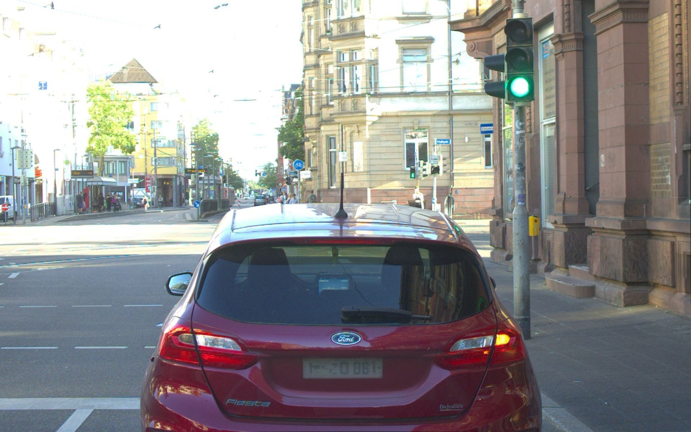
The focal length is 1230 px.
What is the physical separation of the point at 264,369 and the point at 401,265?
670 mm

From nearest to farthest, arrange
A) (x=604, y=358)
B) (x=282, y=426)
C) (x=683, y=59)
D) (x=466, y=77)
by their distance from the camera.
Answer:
(x=282, y=426) → (x=604, y=358) → (x=683, y=59) → (x=466, y=77)

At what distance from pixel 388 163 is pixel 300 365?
58163 mm

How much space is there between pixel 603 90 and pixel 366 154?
46215mm

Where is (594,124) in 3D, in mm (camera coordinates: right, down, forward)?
(3477, -1207, 17079)

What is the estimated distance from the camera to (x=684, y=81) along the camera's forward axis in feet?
44.2

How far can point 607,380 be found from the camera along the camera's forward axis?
9.42 m

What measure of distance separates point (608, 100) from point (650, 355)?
17.4 feet

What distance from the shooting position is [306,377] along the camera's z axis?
15.4 ft

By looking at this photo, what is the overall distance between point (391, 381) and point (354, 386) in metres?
0.14

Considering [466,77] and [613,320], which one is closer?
[613,320]

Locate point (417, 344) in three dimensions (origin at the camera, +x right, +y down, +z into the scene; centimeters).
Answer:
(28, 50, 469)

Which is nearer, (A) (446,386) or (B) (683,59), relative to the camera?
(A) (446,386)

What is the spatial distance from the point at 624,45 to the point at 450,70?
48.0 meters

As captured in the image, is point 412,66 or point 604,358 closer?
point 604,358

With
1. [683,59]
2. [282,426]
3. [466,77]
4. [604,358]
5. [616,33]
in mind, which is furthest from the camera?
[466,77]

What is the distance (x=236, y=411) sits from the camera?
467 cm

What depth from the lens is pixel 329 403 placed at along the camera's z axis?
4.68m

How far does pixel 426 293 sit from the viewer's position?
4738mm

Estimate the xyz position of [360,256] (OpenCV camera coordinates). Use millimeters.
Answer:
(69, 179, 4904)

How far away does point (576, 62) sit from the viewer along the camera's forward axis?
17174 mm

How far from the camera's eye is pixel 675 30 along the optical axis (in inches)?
539

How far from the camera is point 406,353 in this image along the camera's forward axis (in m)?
4.68
